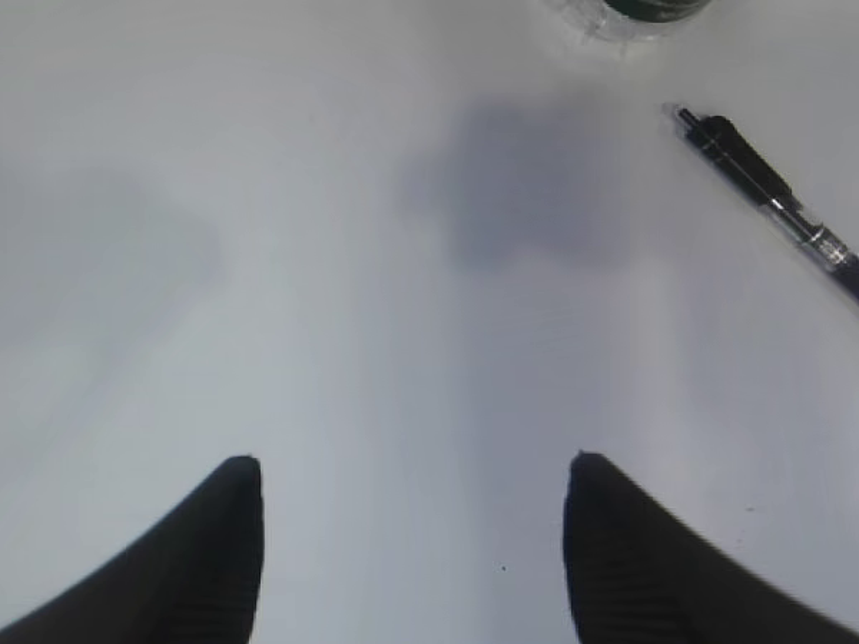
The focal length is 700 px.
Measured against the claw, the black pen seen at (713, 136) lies right.
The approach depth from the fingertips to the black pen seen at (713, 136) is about 194 millimetres.
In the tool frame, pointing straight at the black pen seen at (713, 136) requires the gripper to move up.
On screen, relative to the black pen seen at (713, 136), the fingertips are lower.
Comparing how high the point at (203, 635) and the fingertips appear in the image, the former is lower.
